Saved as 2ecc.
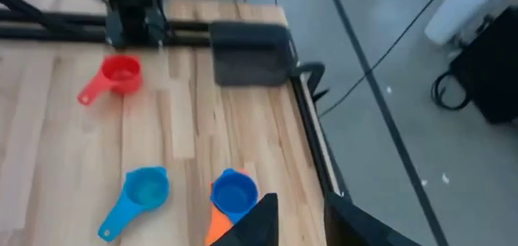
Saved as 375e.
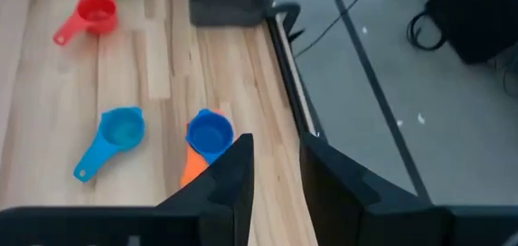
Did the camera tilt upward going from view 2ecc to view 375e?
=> no
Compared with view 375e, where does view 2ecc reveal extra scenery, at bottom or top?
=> top
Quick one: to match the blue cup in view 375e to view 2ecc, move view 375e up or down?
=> down
